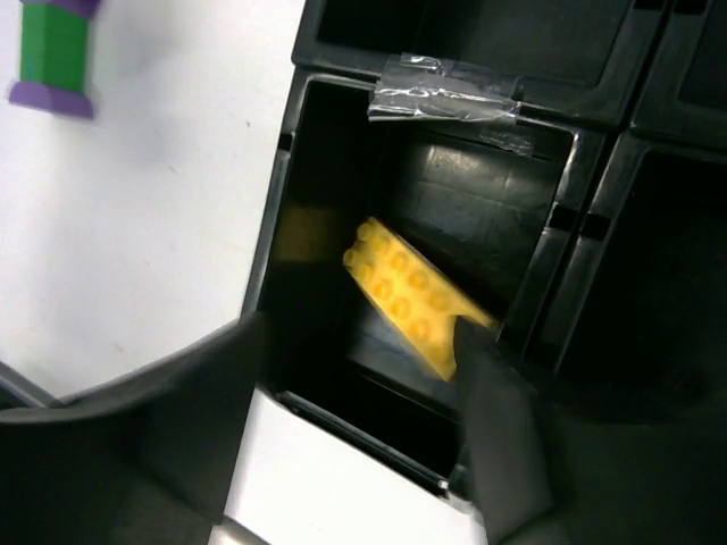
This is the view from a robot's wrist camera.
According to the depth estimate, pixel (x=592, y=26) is 19.2 cm from the camera.
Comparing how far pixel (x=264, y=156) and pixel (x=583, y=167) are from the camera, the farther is pixel (x=264, y=156).
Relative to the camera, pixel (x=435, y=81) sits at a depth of 14.4 cm.
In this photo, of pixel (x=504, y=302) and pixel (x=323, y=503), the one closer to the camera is pixel (x=504, y=302).
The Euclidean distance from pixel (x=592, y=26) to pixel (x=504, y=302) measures 12.9 cm.
